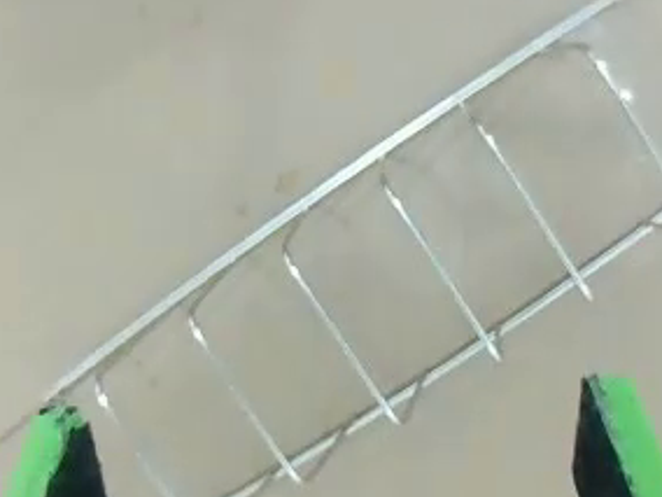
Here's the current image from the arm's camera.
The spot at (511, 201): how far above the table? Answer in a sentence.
Its height is 0 millimetres.

